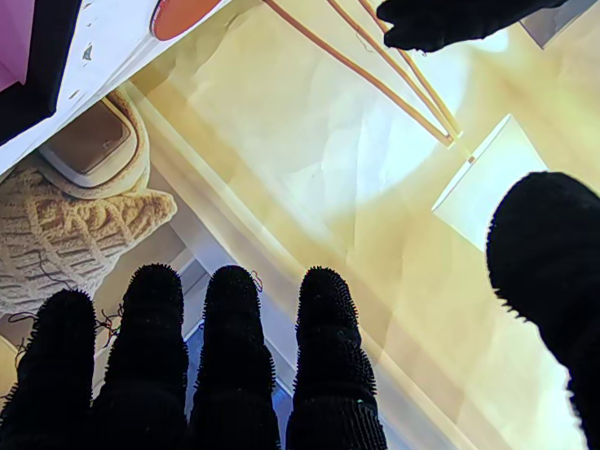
- does the surface at <1, 338> exceed 29 cm in distance from the camera
- yes
- Where along the depth axis is the surface at <512, 360>, counting from the camera?
- 69 cm
- Give me the depth of the surface at <509, 91>.
- 79 cm
- Estimate the camera's range to the surface at <1, 120>.
- 15 cm
- Tell me the distance from the camera to the surface at <519, 45>.
- 83 cm
- the depth at the surface at <345, 125>?
- 64 cm
